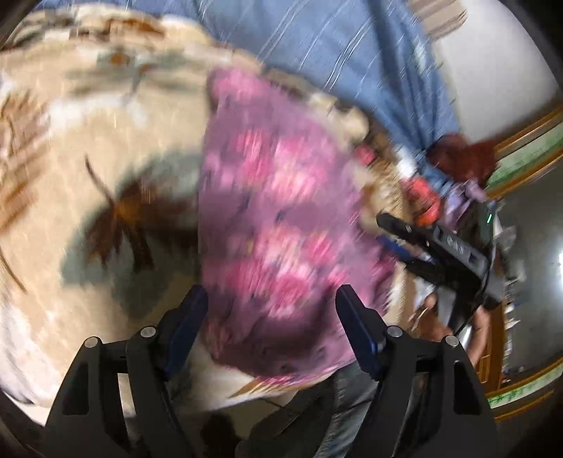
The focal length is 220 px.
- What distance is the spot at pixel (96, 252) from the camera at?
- 98 mm or so.
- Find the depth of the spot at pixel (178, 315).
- Roughly 85 mm from the viewpoint.
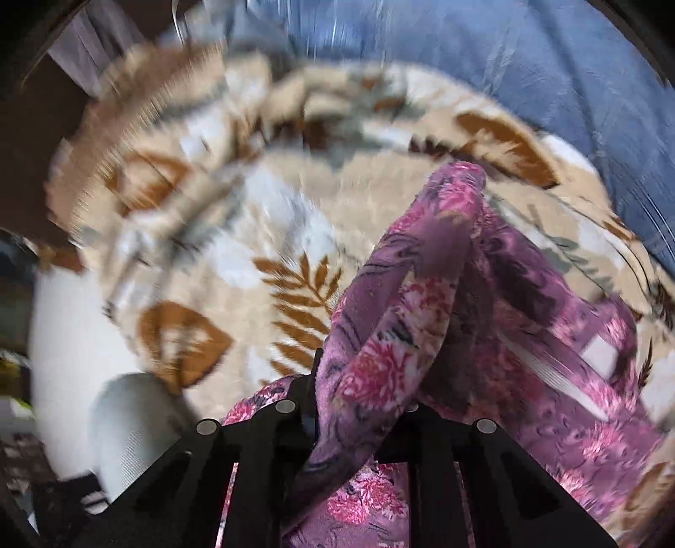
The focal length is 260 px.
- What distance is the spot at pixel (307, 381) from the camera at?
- 89 mm or so.
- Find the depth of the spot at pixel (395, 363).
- Roughly 69 mm from the viewpoint.
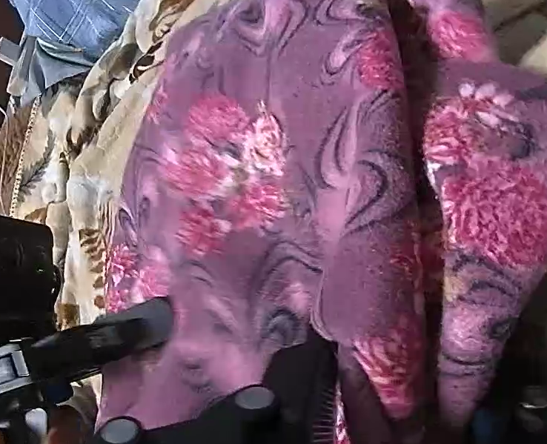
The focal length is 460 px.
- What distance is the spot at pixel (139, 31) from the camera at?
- 491 mm or so.
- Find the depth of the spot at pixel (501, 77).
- Roughly 86 mm from the viewpoint.
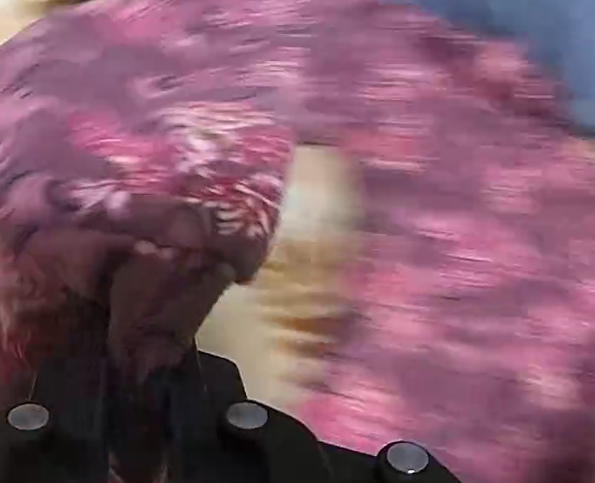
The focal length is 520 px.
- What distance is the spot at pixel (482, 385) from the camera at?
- 281 mm or so.
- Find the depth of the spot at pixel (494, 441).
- Roughly 275 mm from the viewpoint.
